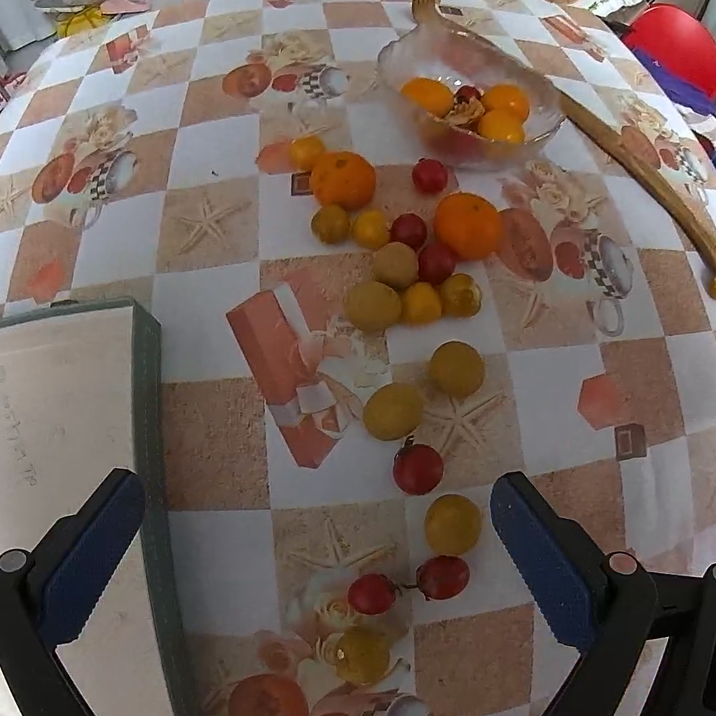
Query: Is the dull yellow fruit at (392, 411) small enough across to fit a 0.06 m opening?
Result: yes
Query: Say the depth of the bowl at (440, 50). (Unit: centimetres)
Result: 24.2 cm.
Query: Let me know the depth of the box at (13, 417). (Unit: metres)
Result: Its depth is about 0.199 m.
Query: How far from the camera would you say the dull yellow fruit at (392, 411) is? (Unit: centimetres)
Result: Depth: 17.9 cm.
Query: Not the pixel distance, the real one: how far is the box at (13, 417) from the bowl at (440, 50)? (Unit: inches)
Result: They're about 15.1 in apart.
